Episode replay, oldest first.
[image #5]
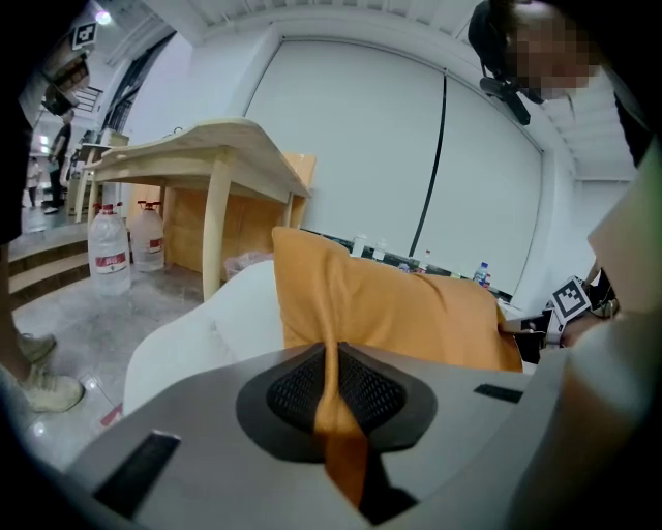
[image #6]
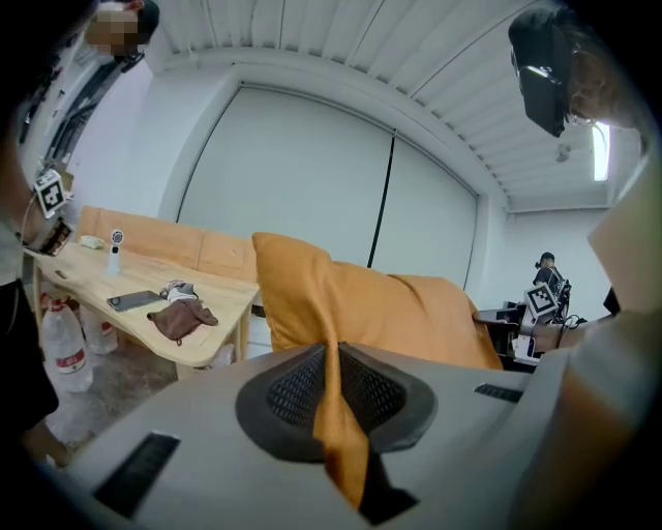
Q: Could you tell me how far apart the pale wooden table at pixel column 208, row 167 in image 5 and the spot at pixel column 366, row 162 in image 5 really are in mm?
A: 1125
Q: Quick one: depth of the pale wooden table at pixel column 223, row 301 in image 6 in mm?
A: 519
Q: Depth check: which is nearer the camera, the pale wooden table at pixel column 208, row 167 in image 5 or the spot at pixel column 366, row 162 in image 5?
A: pale wooden table at pixel column 208, row 167 in image 5
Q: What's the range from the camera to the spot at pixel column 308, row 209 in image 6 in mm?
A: 1231
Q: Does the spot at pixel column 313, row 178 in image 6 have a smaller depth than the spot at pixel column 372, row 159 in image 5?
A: Nope.
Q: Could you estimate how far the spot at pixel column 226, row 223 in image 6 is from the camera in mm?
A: 1075
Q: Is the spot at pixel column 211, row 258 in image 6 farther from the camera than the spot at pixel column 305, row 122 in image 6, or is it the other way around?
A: spot at pixel column 305, row 122 in image 6
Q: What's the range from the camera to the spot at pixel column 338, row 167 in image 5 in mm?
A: 1080
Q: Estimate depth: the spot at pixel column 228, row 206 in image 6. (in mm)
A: 1066
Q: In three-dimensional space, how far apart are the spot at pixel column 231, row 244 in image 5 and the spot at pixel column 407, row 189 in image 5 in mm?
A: 1400
